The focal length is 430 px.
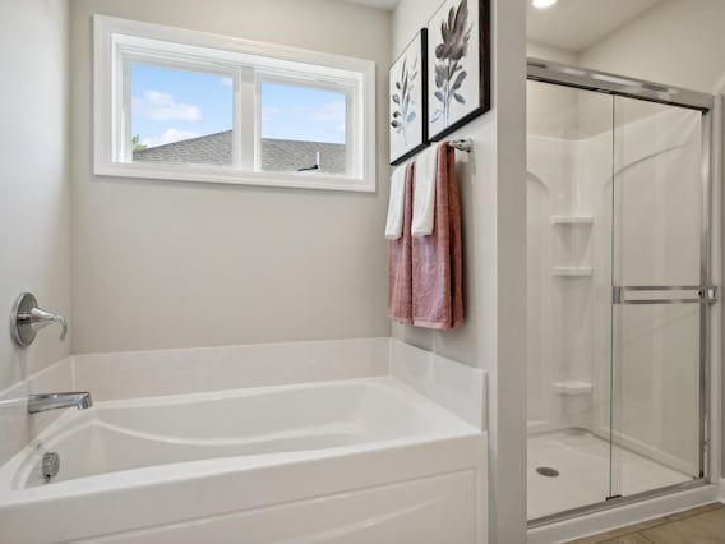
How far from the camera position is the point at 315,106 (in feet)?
8.20

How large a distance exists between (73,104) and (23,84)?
1.65ft

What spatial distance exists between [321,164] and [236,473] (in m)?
1.71

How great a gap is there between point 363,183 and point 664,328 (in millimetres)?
1760

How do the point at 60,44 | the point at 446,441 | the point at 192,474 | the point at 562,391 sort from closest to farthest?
1. the point at 192,474
2. the point at 446,441
3. the point at 60,44
4. the point at 562,391

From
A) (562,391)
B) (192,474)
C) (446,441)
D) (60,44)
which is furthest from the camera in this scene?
(562,391)

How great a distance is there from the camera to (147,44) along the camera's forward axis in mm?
2123

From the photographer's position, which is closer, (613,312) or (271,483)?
(271,483)

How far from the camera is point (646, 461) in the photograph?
2119 millimetres

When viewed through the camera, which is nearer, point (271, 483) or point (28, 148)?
point (271, 483)

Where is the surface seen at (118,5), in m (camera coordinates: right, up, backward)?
(-1.14, 1.25, -2.03)

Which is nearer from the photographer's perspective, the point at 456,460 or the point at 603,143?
the point at 456,460

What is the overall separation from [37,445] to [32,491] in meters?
0.41

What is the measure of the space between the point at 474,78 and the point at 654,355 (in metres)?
1.71

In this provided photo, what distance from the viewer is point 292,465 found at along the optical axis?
1.32 m

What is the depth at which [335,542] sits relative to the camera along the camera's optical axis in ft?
4.38

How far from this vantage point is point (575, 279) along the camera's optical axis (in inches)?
88.5

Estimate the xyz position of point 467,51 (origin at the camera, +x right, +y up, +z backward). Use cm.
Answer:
(41, 85, -162)

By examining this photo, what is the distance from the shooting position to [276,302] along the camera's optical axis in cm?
227

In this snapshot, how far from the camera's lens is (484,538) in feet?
5.04

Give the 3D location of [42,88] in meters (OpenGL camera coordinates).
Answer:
(-1.22, 0.70, -1.67)

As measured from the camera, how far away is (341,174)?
2.50m

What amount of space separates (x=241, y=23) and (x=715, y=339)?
2866 millimetres
